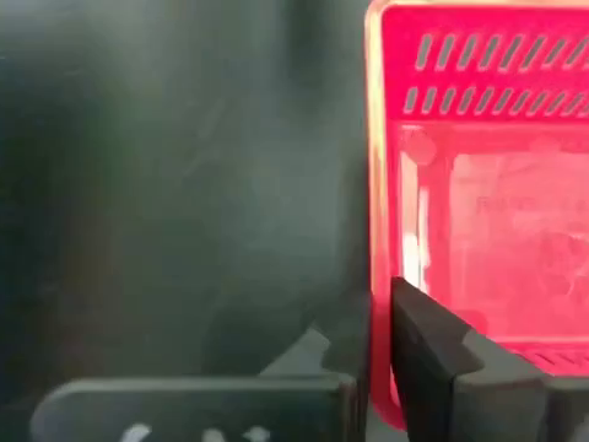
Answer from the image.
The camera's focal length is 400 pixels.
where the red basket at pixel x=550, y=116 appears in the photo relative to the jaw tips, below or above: Above.
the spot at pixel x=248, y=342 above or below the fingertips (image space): Below.
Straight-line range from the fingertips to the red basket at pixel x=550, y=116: 12 centimetres.
